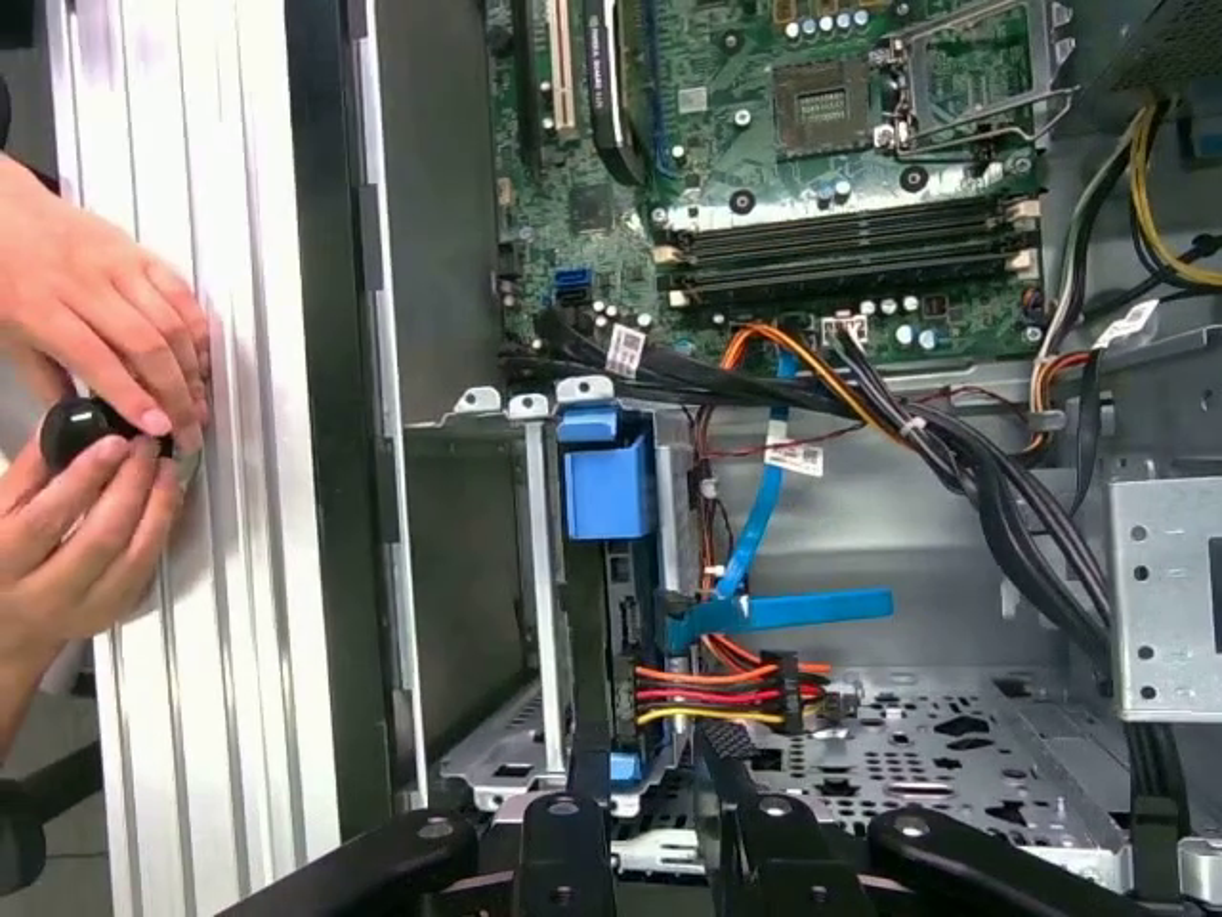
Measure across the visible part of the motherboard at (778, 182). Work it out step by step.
Real size ≈ 24.4 cm
Endpoints: (497, 182), (1039, 182)
Size in the image = 1039 − 497 = 542 px
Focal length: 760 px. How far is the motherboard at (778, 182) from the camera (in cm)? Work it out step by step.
Depth = focal length × real size ÷ size in the image = 760 × 24.4 ÷ 542 = 34.2 cm
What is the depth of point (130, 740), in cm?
46.1
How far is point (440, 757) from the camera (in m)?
0.26
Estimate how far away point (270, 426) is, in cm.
43.2
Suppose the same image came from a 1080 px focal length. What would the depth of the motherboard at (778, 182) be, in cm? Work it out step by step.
Depth = focal length × real size ÷ size in the image = 1080 × 24.4 ÷ 542 = 48.6 cm
